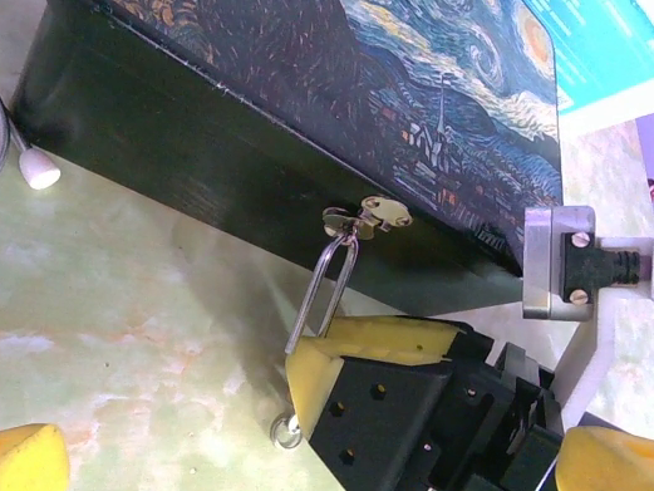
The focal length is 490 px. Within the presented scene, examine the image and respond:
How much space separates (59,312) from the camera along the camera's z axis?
0.170 m

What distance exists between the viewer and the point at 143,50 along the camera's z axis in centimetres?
12.6

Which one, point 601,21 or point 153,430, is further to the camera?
point 601,21

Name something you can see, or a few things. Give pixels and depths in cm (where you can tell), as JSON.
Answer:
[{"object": "hasp", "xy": [370, 216], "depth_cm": 18.4}, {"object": "small silver ring", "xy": [283, 433]}]

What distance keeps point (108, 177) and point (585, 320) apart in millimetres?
184

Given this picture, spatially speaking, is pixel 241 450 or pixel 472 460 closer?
pixel 472 460

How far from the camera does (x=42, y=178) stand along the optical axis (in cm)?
16.9

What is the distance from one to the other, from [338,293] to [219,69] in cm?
10.2

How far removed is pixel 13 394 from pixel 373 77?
16.5 centimetres

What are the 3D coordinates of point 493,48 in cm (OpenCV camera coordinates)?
(8.3, -9.8, 25.3)

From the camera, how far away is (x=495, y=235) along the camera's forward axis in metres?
0.213

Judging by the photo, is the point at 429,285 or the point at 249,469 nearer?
the point at 249,469

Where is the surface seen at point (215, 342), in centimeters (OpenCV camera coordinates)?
(-4.8, 4.1, 20.8)

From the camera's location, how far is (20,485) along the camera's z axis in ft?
0.253

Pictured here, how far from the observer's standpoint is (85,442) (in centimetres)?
16.5

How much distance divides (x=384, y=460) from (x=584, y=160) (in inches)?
19.17

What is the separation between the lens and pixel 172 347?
0.639ft

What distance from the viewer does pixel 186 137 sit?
160 mm
